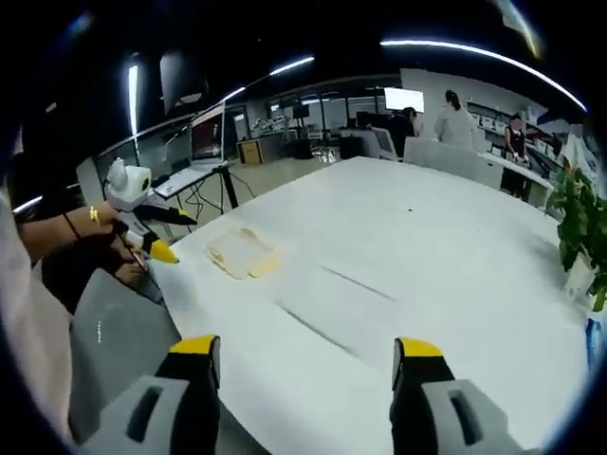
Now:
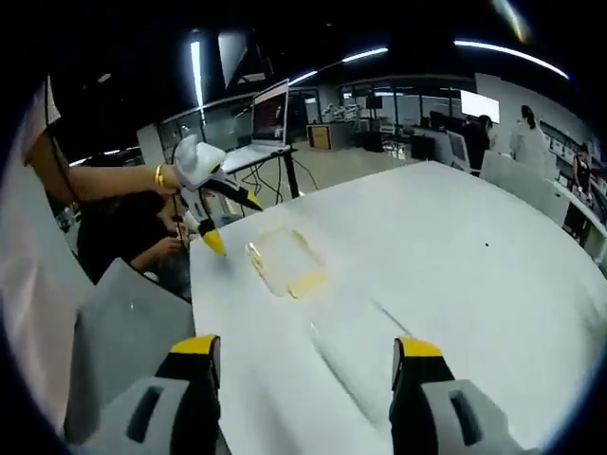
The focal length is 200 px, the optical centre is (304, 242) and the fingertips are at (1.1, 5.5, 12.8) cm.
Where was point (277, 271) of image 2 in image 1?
[235, 262]
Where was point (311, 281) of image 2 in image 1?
[267, 263]
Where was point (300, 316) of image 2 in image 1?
[263, 290]
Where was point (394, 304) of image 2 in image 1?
[343, 267]
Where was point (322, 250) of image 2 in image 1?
[272, 240]
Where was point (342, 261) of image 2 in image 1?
[291, 244]
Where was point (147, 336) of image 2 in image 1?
[134, 336]
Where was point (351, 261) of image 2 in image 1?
[297, 242]
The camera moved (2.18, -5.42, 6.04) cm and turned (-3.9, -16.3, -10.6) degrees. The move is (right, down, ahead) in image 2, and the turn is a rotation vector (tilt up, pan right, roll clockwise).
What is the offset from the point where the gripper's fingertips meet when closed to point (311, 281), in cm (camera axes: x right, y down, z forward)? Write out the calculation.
In image 1: (267, 263)
Lens distortion: small
Corrected for the turn = (267, 263) rotated by (3.9, 16.3, 10.6) degrees = (322, 247)
Parallax in y = 247 - 281 = -34 px
Pixels from centre = 247 - 242 = 5 px
Depth = (focal length * move down - pixels from centre * move ahead) / parallax = (200 * (-5.42) - 5 * 6.04) / (-34) = (-1084 - 30.2) / (-34) = -1114.2 / (-34) = 32.8 cm
Right of the camera = (x - centre x) * depth / focal length = (311 - 304) * 32.8 / 200 = 1.1 cm
Down from the camera = (y - centre y) * depth / focal length = (281 - 242) * 32.8 / 200 = 6.4 cm
Offset = (right, down, depth) - fingertips = (1.1, 6.4, 32.8) - (1.1, 5.5, 12.8) = (0.0, 0.9, 20.0) cm
Would closing now pinch that exact spot? no
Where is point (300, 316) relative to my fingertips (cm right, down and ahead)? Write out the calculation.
In image 1: (263, 290)
Lens distortion: small
Corrected for the turn = (263, 290) rotated by (3.9, 16.3, 10.6) degrees = (314, 272)
Parallax in y = 272 - 316 = -44 px
Pixels from centre = 272 - 242 = 30 px
Depth = (focal length * move down - pixels from centre * move ahead) / parallax = (200 * (-5.42) - 30 * 6.04) / (-44) = (-1084 - 181.2) / (-44) = -1265.2 / (-44) = 28.8 cm
Right of the camera: about -0.6 cm
Down from the camera: about 11.2 cm
Offset = (right, down, depth) - fingertips = (-0.6, 11.2, 28.8) - (1.1, 5.5, 12.8) = (-1.7, 5.7, 16.0) cm
Would closing now pinch that exact spot? no
